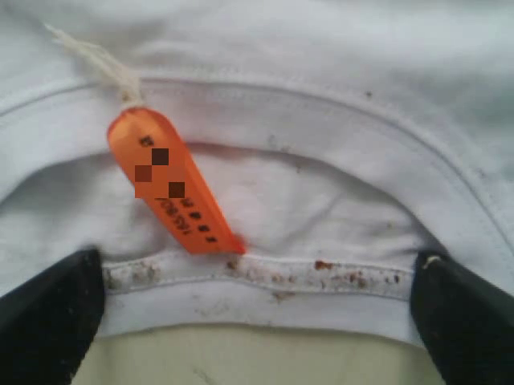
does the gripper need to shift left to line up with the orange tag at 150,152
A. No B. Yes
B. Yes
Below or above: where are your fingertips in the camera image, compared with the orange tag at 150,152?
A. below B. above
A. below
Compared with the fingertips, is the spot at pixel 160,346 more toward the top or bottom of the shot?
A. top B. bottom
B. bottom
